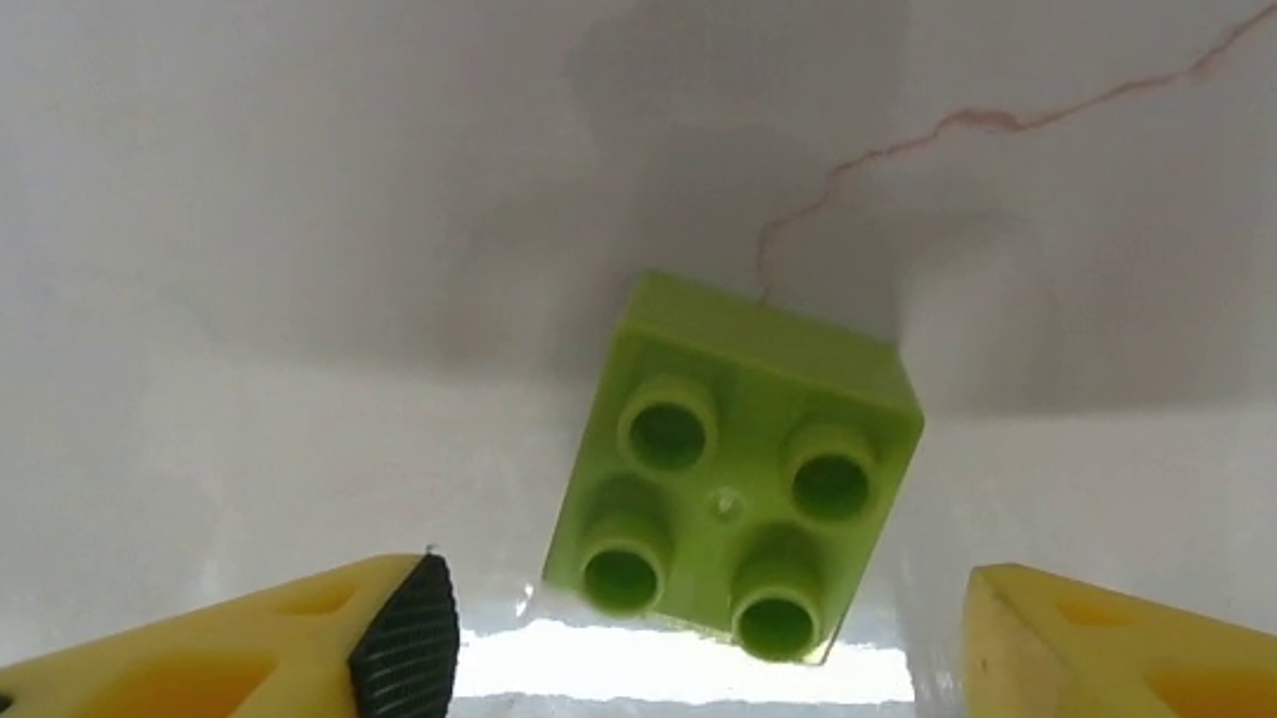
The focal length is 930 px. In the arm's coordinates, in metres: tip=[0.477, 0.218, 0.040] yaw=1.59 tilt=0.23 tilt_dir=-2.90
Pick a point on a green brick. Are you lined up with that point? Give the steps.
Green brick: at (749, 434)
Going straight down, the gripper lands at: (715, 596)
Gap right in the image: about 0.003 m
Gap up in the image: about 0.017 m
Image right, in the arm's axes = (cos(yaw), sin(yaw)) = (cos(1.59), sin(1.59)) = (-0.019, 1.000)
Image up, in the arm's axes = (-sin(yaw), cos(yaw)) = (-1.000, -0.019)
Move = gap right * image right + gap up * image up = 0.003 * (-0.019, 1.000) + 0.017 * (-1.000, -0.019) = (-0.017, 0.003) m
Target = tip + move = (0.477, 0.218) + (-0.017, 0.003) = (0.460, 0.221) m
Distance to move = sqrt((-0.017)^2 + 0.003^2) = 0.017 m
Lined up (within 0.02 m)? 0.017 < 0.02, so yes
